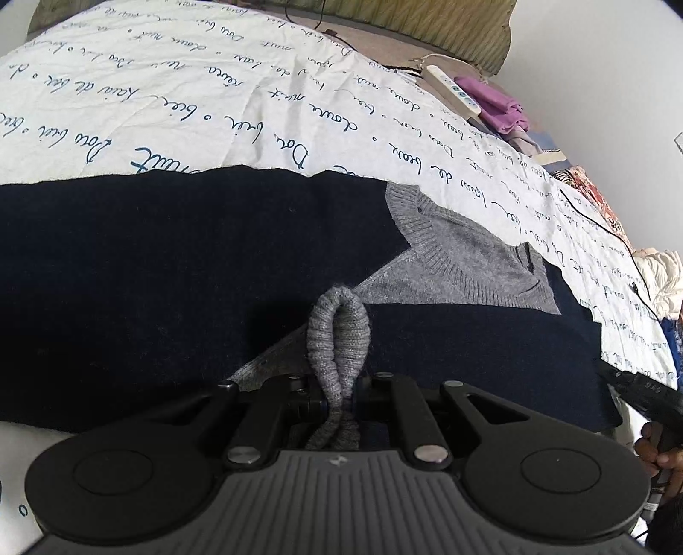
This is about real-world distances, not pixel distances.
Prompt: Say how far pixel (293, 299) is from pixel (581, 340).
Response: 289 mm

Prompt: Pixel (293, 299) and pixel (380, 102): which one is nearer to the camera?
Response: pixel (293, 299)

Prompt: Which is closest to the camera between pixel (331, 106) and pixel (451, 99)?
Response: pixel (331, 106)

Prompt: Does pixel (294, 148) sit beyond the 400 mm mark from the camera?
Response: nope

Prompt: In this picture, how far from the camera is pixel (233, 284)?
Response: 140 mm

